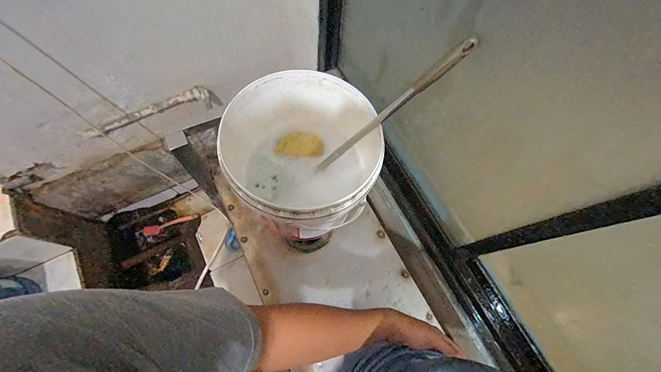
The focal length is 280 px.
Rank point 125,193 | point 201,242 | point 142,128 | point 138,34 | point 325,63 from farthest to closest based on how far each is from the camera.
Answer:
point 201,242
point 125,193
point 142,128
point 325,63
point 138,34

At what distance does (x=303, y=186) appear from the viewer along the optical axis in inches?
26.15

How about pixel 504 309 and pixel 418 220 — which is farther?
pixel 418 220

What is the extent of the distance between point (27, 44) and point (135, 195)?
76.8 centimetres

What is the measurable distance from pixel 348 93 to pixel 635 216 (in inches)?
18.48

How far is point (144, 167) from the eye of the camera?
3.796 feet

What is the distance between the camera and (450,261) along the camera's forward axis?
72.5 centimetres

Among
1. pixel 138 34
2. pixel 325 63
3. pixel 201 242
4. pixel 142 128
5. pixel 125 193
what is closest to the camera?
pixel 138 34

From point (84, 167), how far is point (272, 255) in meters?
0.854

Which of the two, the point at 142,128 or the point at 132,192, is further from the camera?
the point at 132,192

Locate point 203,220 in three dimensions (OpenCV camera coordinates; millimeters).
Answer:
(-647, 176, 1420)

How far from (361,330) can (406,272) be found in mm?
323

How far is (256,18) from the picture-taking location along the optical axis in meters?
1.005

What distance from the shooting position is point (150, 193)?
1.322 metres

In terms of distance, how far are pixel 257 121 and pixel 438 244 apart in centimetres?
55.9

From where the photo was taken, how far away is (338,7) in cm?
72.2

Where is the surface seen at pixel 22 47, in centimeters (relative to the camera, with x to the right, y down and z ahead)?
(-70.8, -31.8, 64.2)

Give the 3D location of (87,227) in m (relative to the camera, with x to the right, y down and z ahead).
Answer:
(-1.040, 0.180, 1.197)

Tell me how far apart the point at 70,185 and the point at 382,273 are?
1.189m

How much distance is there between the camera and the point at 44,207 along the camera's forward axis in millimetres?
1051

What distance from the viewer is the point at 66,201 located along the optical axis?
3.566ft

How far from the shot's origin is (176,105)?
3.244 feet

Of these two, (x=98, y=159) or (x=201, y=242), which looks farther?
(x=201, y=242)
